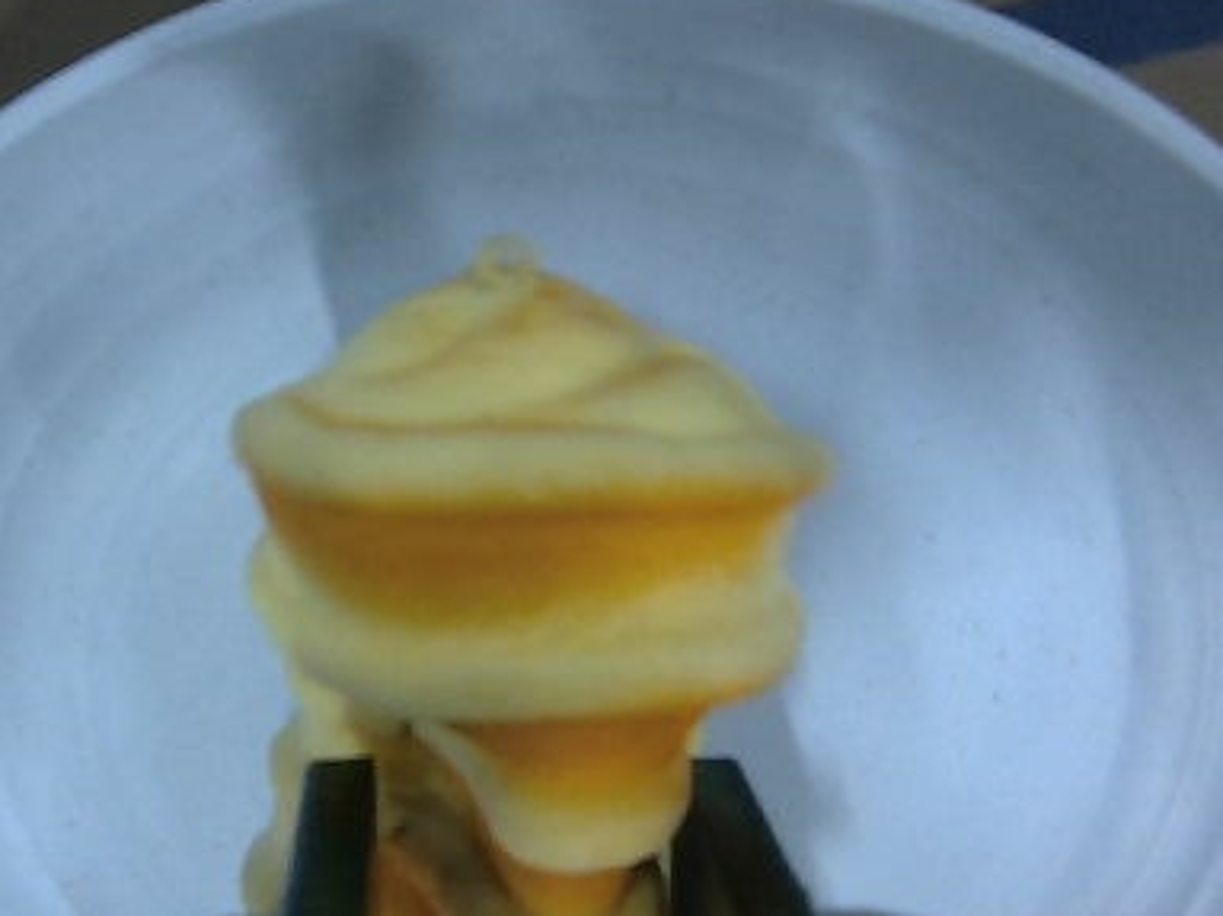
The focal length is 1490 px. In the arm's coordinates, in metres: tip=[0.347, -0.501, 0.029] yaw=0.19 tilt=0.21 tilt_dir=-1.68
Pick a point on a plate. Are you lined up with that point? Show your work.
Plate: at (1090, 729)
Where the gripper would land: (521, 850)
Error right in the image ≈ 0.071 m
Error up in the image ≈ -0.005 m, after correcting for the viewing angle (in raw pixels, the point is above the landing spot)
Image right, in the arm's axes = (cos(yaw), sin(yaw)) = (cos(0.19), sin(0.19)) = (0.982, 0.189)
Image up, in the arm's axes = (-sin(yaw), cos(yaw)) = (-0.189, 0.982)
Move = error right · image right + error up · image up = 0.071 · (0.982, 0.189) + (-0.005) · (-0.189, 0.982) = (0.071, 0.009) m
Target = tip + move = (0.347, -0.501) + (0.071, 0.009) = (0.418, -0.492) m
Length of the move = √(0.071² + 0.009²) = 0.072 m
Lined up (within 0.02 m)? 0.072 ≥ 0.02, so no
